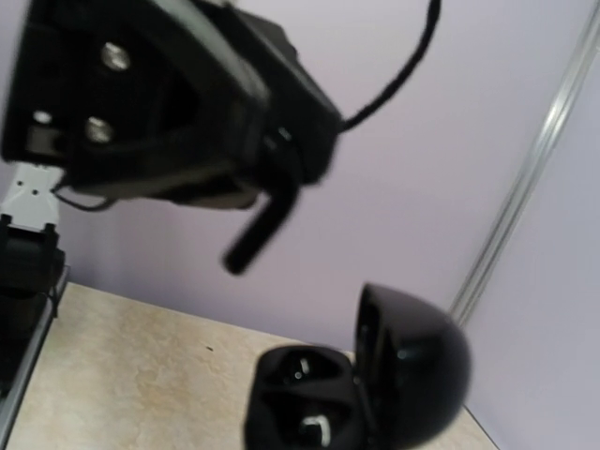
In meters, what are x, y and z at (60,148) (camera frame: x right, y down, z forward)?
(-0.076, -0.025, 0.145)

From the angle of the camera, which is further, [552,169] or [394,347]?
[552,169]

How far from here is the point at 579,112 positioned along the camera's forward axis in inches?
31.98

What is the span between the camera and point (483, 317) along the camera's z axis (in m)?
0.90

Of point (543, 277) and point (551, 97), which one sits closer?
point (543, 277)

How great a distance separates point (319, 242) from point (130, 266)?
32.0cm

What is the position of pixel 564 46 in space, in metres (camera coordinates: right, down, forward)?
(0.517, -0.343, 0.813)

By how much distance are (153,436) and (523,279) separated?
2.266 ft

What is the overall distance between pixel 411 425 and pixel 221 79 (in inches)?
2.91

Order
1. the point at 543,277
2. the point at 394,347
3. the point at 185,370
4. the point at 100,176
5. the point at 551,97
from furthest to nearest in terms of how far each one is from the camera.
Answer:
the point at 551,97 > the point at 543,277 > the point at 185,370 > the point at 100,176 > the point at 394,347

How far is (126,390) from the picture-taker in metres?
0.52

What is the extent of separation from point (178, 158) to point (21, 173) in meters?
0.42

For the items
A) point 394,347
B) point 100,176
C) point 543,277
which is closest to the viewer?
point 394,347

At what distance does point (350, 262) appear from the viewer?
857 millimetres

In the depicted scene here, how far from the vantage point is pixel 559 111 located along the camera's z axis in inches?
33.16

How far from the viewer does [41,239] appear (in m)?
0.46

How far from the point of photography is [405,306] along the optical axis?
0.09 m

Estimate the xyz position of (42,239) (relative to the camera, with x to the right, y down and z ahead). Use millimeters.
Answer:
(-259, 14, 457)

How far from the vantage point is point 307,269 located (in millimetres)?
839

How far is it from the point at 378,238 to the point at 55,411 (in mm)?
596

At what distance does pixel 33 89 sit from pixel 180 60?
0.211ft

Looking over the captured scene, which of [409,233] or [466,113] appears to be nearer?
[466,113]

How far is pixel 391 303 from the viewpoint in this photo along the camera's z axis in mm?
91
